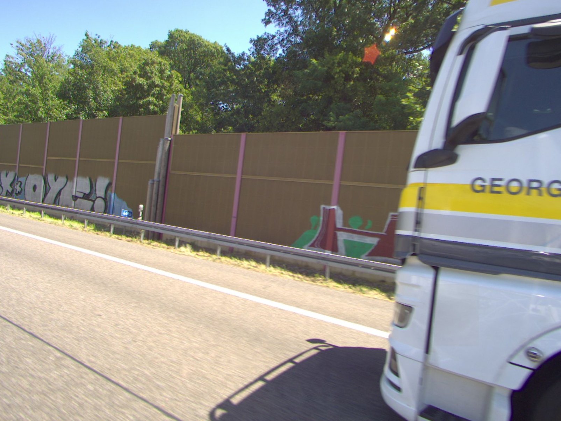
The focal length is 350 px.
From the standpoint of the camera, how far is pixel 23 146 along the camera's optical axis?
25378mm

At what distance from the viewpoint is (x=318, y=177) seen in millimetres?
11777

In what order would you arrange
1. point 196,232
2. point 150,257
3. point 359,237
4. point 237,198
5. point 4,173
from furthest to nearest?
1. point 4,173
2. point 196,232
3. point 237,198
4. point 359,237
5. point 150,257

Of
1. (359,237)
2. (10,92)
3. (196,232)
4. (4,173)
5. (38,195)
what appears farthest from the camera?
(10,92)

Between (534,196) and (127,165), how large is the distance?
19.9m

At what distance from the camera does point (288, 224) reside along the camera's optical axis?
12.2 meters

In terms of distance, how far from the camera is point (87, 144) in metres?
21.2

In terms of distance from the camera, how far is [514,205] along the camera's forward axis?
2.31 metres

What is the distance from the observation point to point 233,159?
1362cm

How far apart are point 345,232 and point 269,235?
287 cm

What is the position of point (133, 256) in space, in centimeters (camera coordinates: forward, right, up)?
(957, -413, -124)

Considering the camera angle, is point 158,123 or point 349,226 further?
point 158,123

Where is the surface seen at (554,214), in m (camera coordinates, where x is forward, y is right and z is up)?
(2.22, 1.71, -0.03)

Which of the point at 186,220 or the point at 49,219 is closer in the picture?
the point at 186,220

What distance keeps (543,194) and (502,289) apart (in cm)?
63

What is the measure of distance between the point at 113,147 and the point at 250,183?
1124cm

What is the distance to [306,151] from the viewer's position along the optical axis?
12091 mm

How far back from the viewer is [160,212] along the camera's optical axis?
1526 cm

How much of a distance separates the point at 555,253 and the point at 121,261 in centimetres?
852

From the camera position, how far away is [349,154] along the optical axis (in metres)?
11.4

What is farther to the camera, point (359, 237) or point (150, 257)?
point (359, 237)

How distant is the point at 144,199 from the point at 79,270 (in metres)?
12.2

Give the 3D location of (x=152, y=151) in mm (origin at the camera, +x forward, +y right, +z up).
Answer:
(18249, -6789, 2988)
